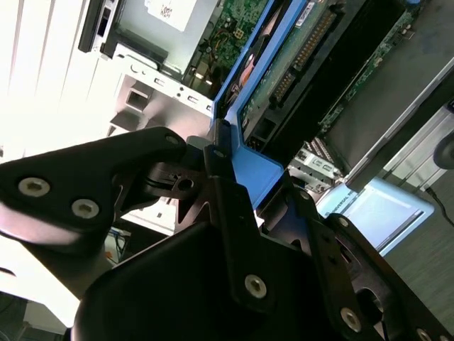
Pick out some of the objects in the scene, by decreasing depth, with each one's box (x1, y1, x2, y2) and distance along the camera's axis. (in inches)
- black cable: [109, 230, 126, 262], 59.8 in
- green circuit board: [319, 11, 416, 132], 17.6 in
- green circuit board: [202, 0, 268, 70], 15.5 in
- green circuit board: [241, 1, 336, 128], 4.5 in

